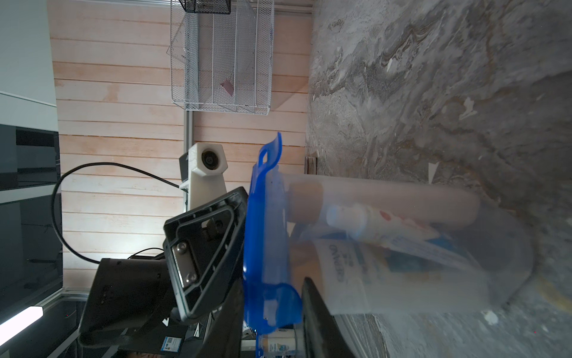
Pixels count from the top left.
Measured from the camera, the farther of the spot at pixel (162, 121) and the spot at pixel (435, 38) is the spot at pixel (162, 121).
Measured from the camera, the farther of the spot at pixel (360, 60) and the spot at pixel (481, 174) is the spot at pixel (360, 60).
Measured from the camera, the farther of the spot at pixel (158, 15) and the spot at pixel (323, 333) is the spot at pixel (158, 15).
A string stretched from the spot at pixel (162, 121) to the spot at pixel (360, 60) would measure 69.9 cm.
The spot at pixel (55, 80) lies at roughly 71.7 cm from the camera.
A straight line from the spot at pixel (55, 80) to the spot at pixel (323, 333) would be 109.9 cm long.
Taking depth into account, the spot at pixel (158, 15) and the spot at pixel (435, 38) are 87.1 cm apart.
